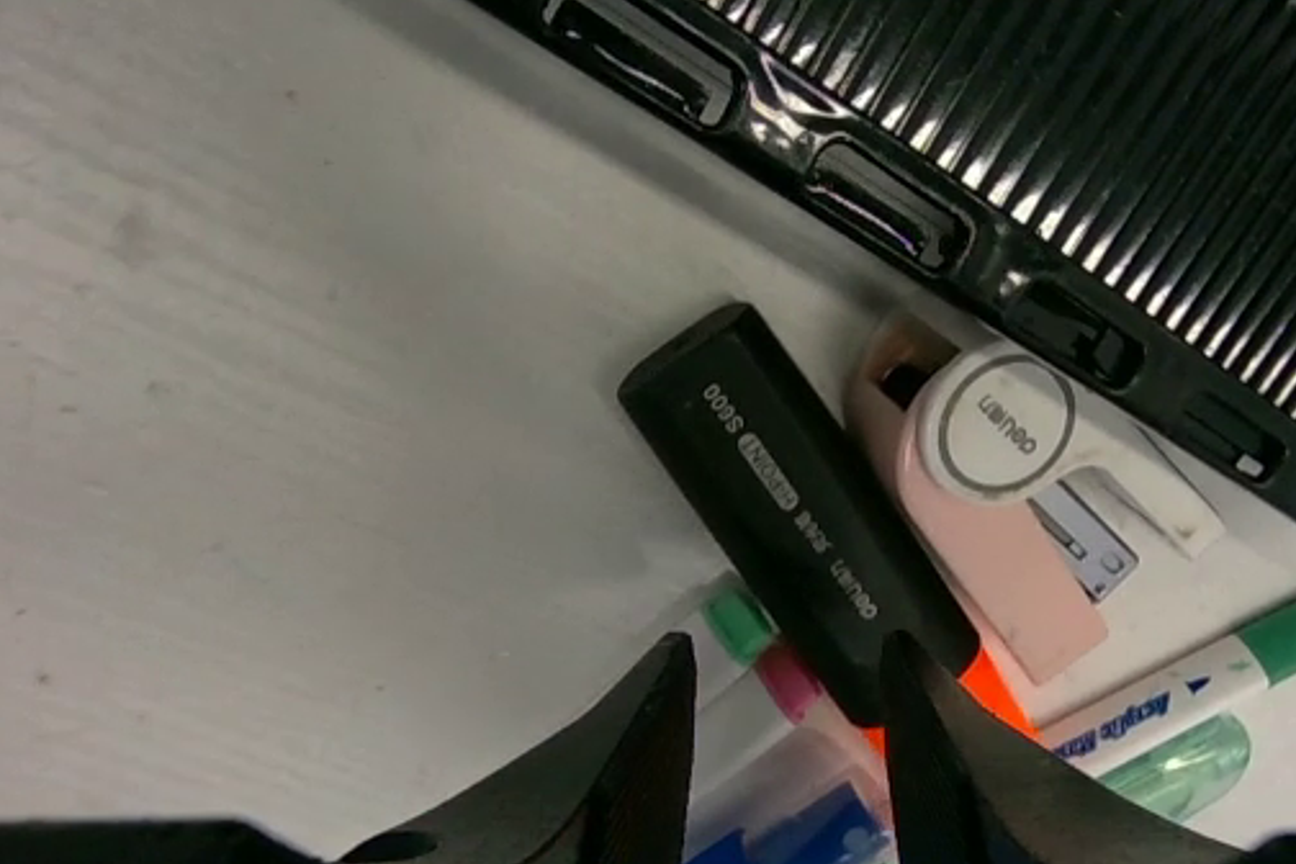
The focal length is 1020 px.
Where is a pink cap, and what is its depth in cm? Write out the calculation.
Position in the image: (780, 669)
Edge pixels: (767, 652), (808, 708)
Apparent size = sqrt((808 - 767)**2 + (708 - 652)**2) = 69 px
True size ~ 1.2 cm
Depth = focal length * true size / apparent size = 1020 * 1.2 / 69 = 17.7 cm
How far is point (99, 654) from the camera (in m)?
0.145
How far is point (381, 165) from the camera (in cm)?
12.9
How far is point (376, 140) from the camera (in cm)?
12.8
